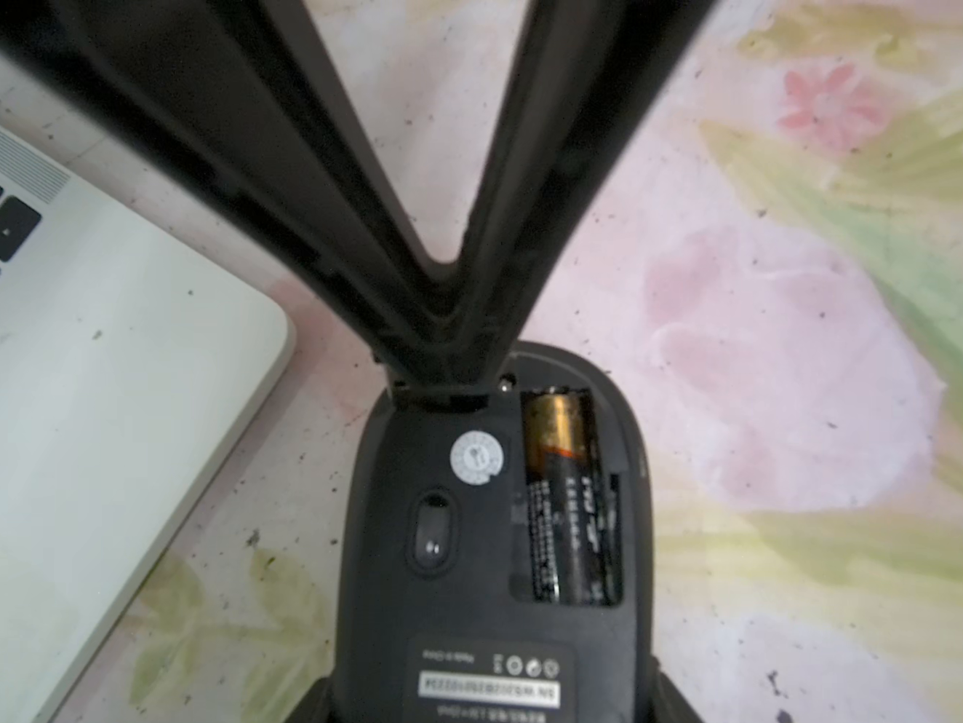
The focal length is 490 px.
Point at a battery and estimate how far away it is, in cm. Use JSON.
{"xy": [562, 507], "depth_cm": 9.2}
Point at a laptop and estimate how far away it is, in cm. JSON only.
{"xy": [38, 365], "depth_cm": 13.5}
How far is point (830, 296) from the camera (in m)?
0.13
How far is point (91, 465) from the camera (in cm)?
12.6
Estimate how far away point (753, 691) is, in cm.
10.8
